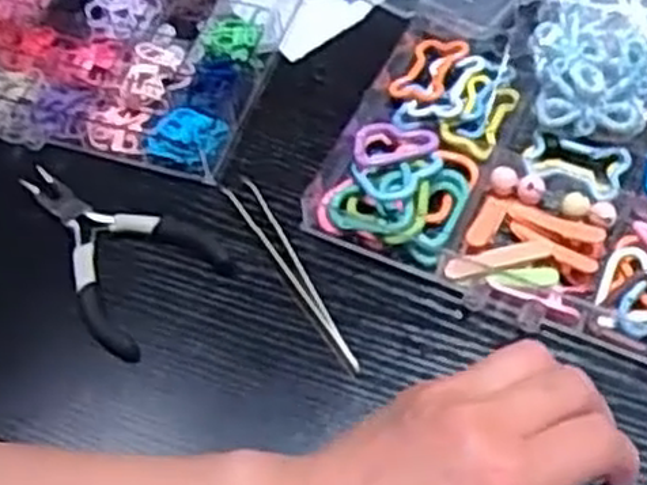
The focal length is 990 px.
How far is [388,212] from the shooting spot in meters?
0.462

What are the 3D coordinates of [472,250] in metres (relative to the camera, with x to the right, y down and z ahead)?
(0.068, 0.004, 0.451)

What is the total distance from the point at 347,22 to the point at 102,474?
0.992ft

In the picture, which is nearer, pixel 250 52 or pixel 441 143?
pixel 441 143

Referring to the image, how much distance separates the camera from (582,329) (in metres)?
0.433

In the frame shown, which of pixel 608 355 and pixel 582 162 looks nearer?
pixel 608 355

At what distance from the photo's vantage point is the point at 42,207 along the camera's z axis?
19.29 inches

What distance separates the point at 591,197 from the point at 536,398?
145mm

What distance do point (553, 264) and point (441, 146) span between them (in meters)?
0.082

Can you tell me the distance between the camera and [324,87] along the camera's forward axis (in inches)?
20.73

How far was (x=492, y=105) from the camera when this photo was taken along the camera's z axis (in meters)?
0.499

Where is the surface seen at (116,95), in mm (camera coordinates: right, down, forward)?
(-108, -77, 519)

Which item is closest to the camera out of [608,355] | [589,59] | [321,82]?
[608,355]

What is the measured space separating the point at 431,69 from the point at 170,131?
0.139 meters

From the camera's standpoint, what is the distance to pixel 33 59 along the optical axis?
1.741 ft

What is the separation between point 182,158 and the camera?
0.497 meters

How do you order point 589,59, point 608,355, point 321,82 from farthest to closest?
point 321,82
point 589,59
point 608,355

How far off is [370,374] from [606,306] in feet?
0.353

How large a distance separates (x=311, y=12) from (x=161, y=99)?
106mm

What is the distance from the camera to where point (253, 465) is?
35.7 centimetres

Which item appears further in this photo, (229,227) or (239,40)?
(239,40)

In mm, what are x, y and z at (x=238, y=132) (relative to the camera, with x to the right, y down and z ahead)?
(-43, -56, 505)

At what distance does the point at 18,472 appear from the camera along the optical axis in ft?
1.211
